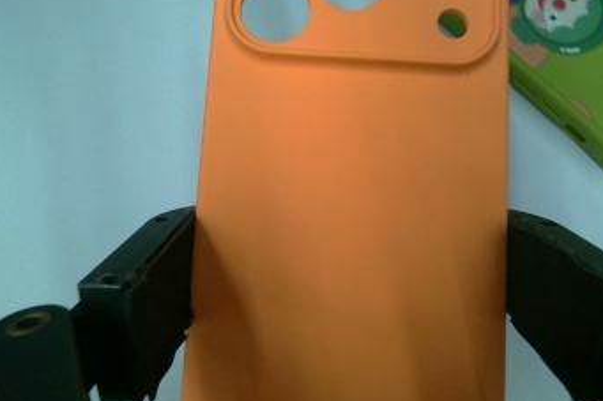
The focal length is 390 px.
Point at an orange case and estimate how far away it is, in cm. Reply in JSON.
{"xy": [349, 274], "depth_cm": 7.9}
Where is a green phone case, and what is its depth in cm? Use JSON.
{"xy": [596, 36], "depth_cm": 16.4}
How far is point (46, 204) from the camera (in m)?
0.168
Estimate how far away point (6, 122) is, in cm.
17.4
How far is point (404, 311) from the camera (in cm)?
7.9
